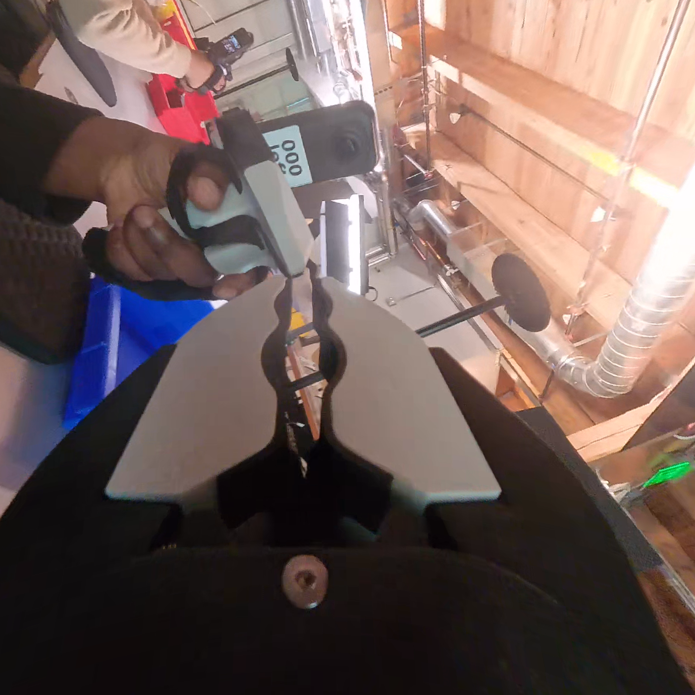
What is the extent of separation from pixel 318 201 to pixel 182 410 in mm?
1448

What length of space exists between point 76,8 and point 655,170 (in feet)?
9.77

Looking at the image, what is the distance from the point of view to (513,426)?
3.24 inches

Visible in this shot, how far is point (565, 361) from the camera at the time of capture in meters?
3.55

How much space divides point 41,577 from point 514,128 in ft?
15.77

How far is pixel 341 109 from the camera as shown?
0.766 feet

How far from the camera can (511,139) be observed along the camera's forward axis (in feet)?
13.32

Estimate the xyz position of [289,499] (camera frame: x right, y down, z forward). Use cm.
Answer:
(-1.9, 4.3, 12.1)

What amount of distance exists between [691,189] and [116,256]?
92.80 inches

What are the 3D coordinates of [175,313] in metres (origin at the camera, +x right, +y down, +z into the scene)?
(-0.232, -0.049, 0.501)

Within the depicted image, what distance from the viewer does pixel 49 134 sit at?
8.04 inches

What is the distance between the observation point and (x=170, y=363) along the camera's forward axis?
8.7cm

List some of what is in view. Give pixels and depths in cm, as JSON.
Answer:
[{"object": "thin black strip", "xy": [308, 380], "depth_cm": 197.5}, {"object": "blue bin", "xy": [106, 346], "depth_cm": 32.9}]

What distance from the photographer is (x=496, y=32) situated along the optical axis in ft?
11.65

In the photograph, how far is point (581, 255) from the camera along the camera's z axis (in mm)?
3803
